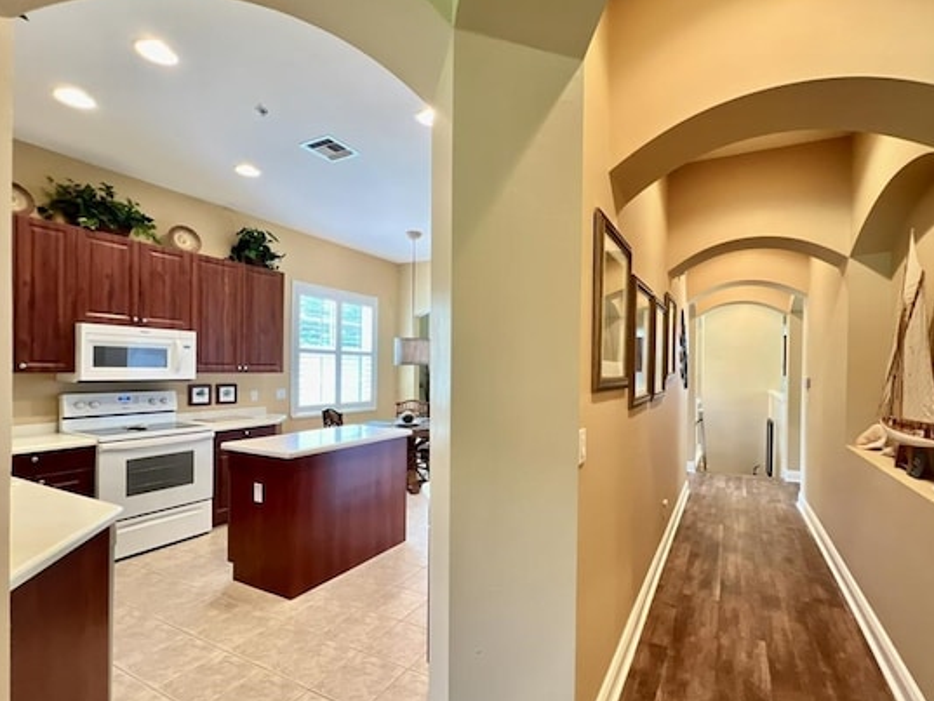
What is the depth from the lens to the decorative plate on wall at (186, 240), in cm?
410.5
